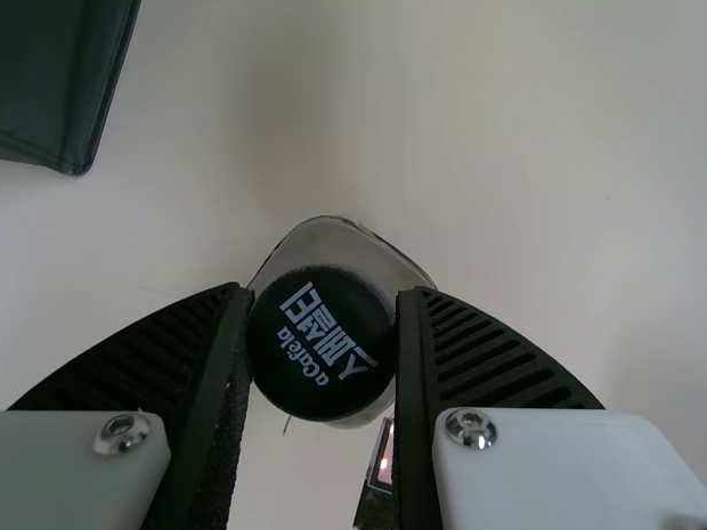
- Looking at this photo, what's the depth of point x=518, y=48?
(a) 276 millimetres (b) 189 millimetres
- a
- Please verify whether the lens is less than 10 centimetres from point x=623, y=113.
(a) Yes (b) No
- b
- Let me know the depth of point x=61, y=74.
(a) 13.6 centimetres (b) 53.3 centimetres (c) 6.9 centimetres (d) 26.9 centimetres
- d
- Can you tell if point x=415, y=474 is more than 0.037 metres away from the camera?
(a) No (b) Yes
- b
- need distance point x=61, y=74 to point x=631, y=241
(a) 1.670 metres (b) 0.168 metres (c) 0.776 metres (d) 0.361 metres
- d
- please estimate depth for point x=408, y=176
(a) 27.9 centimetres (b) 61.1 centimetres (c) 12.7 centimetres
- a
